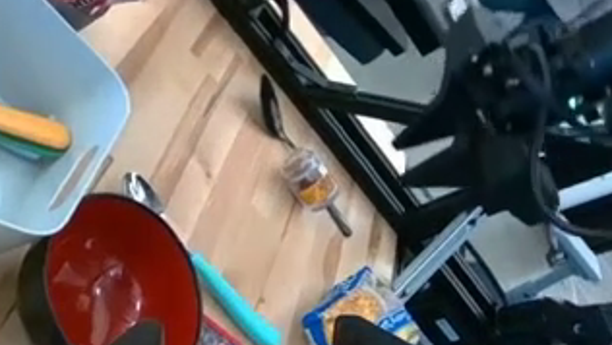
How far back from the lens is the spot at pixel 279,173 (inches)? 25.7 inches.
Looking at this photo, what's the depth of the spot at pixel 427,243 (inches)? 32.0 inches.
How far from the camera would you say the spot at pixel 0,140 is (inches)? 14.4 inches.
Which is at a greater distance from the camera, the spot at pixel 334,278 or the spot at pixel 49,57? The spot at pixel 334,278.
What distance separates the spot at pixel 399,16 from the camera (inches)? 46.5 inches.
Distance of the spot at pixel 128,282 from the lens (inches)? 14.8 inches.
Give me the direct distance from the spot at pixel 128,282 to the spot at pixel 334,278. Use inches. 12.4 inches.
